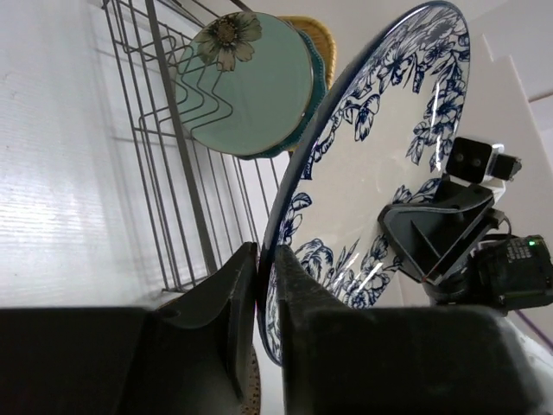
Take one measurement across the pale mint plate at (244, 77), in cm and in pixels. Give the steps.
Physical span ≈ 18.7 cm
Opposite edges: (176, 78), (311, 89)
Span in the image = √((311 − 176)² + (89 − 78)²) = 135 px
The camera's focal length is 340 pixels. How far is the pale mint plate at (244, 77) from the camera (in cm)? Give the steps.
Depth = focal length × physical span / span in the image = 340 × 18.7 / 135 = 47.1 cm
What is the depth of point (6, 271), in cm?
26.6
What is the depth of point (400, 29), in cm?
14.6
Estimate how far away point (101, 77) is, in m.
0.387
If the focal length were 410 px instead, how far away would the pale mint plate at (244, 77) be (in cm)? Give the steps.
Depth = focal length × physical span / span in the image = 410 × 18.7 / 135 = 56.8 cm
